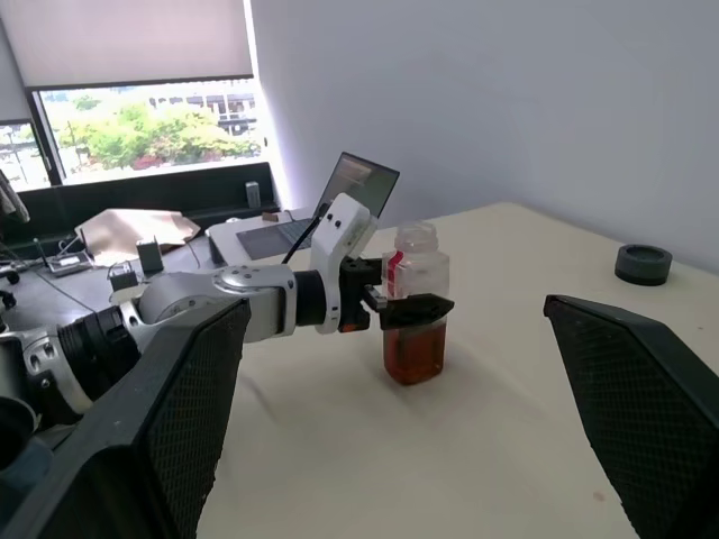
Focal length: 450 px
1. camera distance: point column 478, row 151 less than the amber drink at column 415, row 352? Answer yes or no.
No
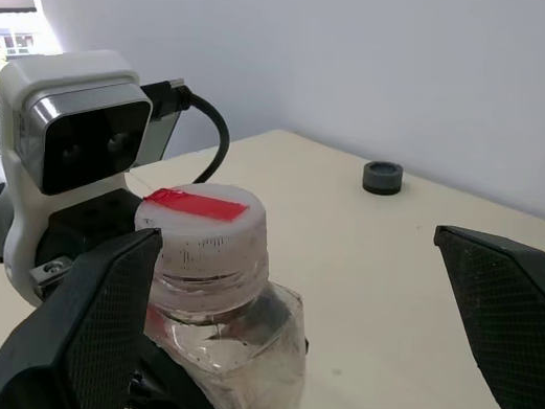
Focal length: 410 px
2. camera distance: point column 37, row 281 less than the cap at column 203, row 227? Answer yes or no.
No
